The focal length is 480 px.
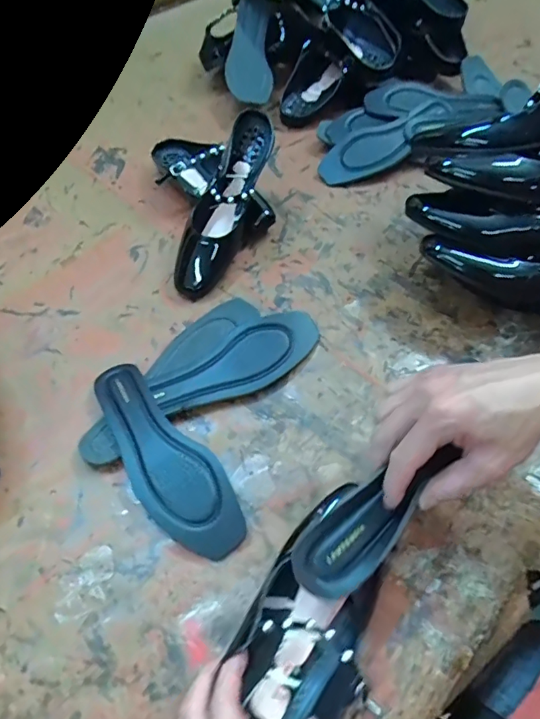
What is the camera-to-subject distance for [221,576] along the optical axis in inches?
16.35

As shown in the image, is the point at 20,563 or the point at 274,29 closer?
the point at 20,563

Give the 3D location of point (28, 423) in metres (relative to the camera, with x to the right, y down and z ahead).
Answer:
(-0.256, 0.068, 0.504)

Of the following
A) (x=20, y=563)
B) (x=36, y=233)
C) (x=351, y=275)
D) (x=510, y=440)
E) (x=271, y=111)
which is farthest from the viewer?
(x=271, y=111)

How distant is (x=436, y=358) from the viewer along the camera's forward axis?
0.52 metres

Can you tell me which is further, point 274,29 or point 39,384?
point 274,29

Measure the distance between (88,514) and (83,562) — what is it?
0.04 m

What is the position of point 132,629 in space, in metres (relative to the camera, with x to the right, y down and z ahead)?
(-0.114, 0.223, 0.391)

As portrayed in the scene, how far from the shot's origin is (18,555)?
426 millimetres

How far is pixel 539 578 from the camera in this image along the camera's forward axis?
40.5 cm

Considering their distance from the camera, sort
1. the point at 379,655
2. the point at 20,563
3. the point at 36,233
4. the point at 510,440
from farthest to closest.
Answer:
the point at 36,233 > the point at 20,563 > the point at 379,655 > the point at 510,440

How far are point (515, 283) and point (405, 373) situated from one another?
0.469 feet

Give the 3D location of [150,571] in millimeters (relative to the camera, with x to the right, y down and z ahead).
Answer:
(-106, 186, 418)

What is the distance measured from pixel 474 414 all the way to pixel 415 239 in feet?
1.23

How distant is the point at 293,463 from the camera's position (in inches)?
18.49

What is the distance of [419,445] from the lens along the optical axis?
0.33 m

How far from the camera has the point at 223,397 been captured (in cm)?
50.9

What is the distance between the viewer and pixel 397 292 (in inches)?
22.84

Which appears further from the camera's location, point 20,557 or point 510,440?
point 20,557

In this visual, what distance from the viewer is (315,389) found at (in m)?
0.51

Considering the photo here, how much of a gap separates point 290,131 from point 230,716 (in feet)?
2.56

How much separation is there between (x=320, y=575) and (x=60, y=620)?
22.6 cm

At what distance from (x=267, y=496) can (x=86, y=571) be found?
172mm
